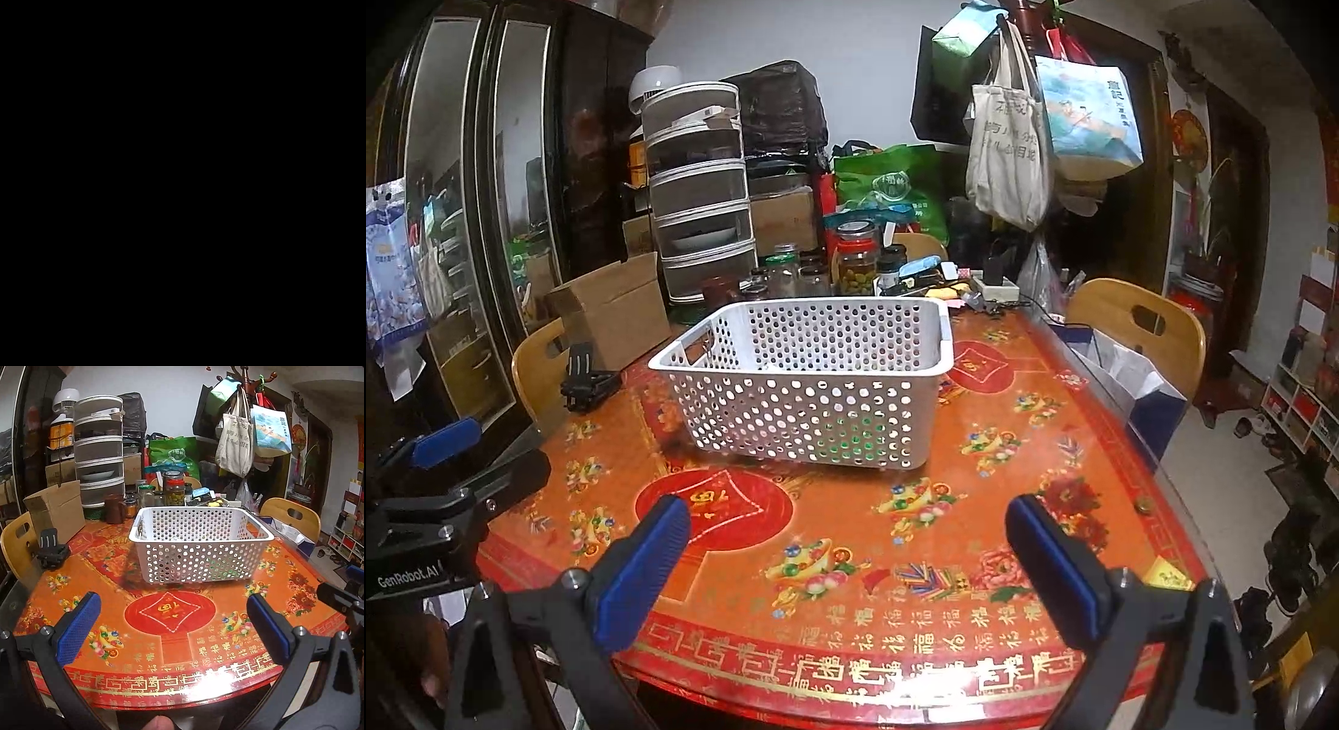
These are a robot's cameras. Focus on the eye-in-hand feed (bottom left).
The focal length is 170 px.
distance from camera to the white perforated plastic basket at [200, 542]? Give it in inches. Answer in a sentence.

It's 12.2 inches away.

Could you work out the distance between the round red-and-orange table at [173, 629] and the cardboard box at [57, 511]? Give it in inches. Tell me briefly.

Around 19.6 inches.

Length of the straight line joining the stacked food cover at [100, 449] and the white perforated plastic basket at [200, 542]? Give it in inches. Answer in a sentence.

The distance is about 24.1 inches.

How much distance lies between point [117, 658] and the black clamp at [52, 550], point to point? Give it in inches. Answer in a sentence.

It comes to 13.9 inches.

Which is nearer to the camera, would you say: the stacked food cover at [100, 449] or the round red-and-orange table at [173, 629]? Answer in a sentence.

That's the round red-and-orange table.

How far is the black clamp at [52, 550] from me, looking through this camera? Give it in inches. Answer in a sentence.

It's roughly 15.2 inches from the lens.

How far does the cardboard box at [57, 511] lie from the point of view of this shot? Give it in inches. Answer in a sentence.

The camera is 17.6 inches from the cardboard box at [57, 511].

